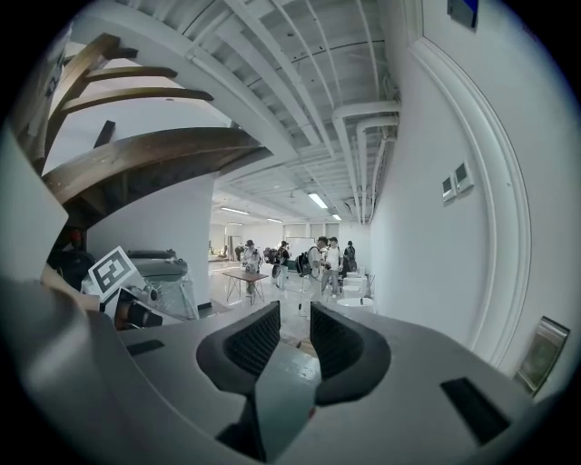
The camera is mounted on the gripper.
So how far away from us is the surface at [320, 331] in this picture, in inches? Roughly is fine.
3 in.
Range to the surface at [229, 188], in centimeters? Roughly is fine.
320 cm.
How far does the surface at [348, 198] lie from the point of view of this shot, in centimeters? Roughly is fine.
357 cm.
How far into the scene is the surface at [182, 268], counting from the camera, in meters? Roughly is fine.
0.76 m.
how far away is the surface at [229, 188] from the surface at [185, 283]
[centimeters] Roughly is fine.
307 cm.
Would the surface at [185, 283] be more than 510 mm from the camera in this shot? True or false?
True.
